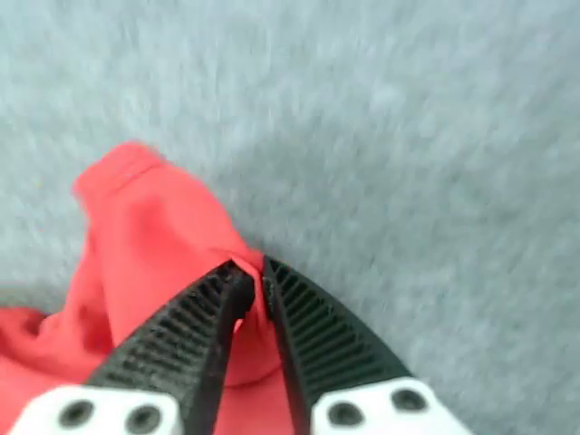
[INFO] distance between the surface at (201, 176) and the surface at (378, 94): 10 cm
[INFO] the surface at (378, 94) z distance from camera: 22 cm
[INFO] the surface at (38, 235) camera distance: 23 cm
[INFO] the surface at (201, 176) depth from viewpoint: 23 cm
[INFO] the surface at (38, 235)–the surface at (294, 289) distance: 18 cm
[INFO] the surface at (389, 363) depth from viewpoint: 9 cm
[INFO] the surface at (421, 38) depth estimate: 22 cm
